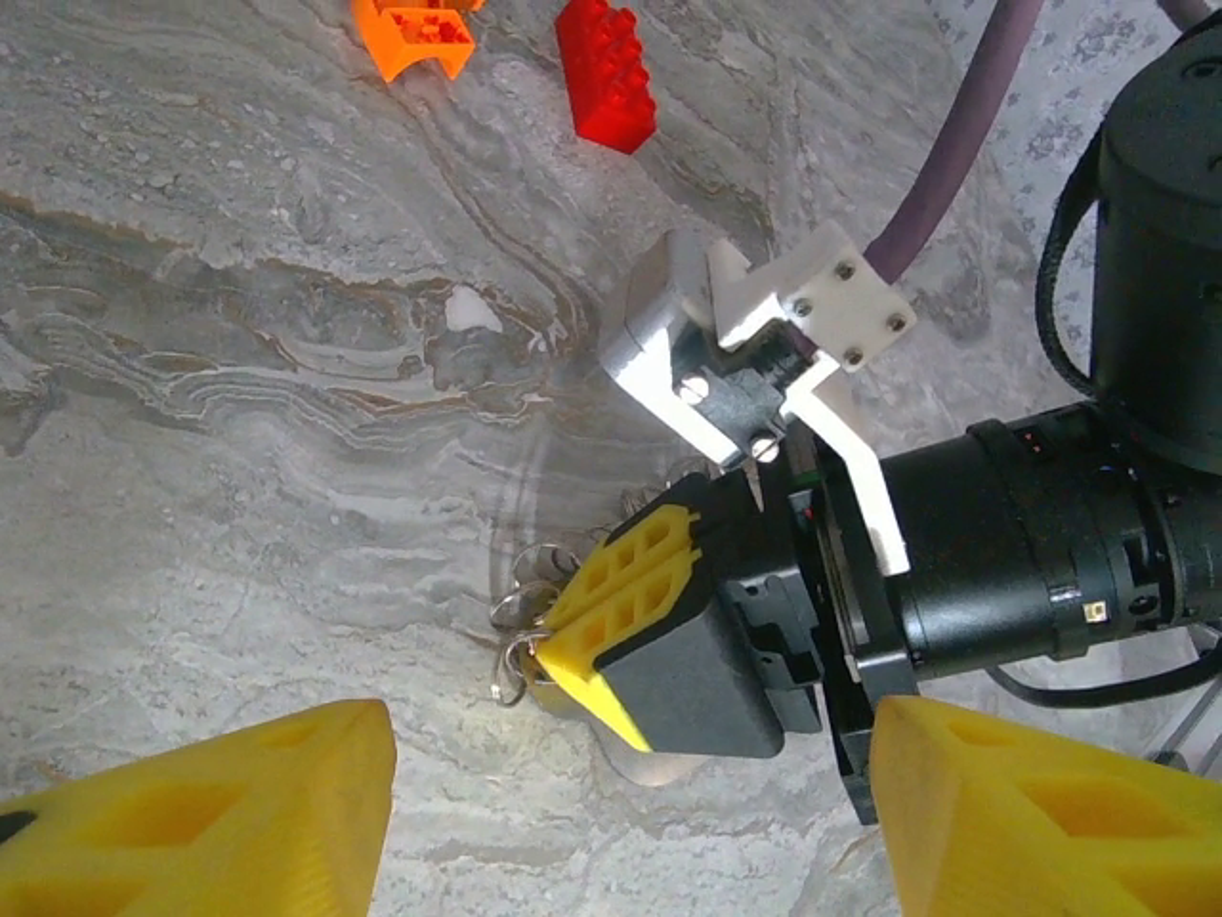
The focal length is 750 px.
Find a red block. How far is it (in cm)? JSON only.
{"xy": [600, 48], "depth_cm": 32.2}
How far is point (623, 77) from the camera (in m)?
0.324
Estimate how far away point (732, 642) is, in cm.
17.8
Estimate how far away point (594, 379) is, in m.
0.284
